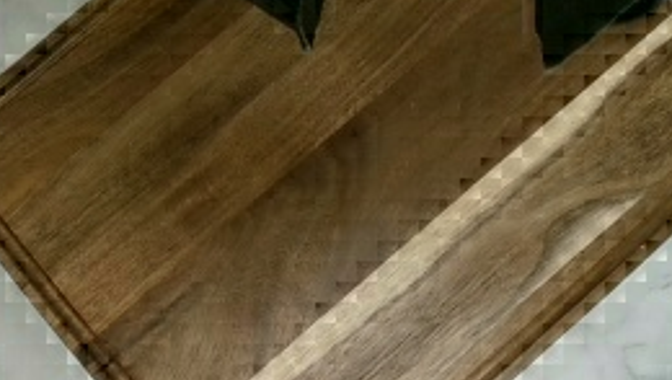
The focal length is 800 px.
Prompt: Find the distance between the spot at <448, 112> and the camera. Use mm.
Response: 456 mm

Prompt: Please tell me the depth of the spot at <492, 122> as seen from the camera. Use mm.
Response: 456 mm

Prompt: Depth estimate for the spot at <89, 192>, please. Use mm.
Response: 438 mm

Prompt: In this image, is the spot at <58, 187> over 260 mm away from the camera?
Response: Yep

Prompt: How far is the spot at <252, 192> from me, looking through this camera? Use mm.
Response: 444 mm

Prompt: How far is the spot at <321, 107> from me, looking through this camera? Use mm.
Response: 453 mm

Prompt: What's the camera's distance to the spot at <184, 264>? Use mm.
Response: 436 mm

